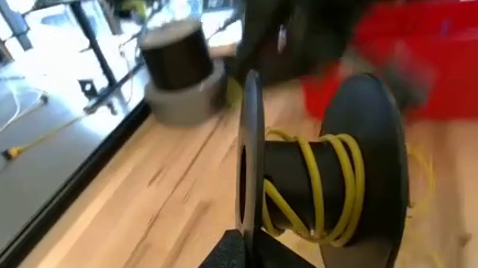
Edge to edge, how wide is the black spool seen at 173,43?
Roughly 9.3 centimetres.
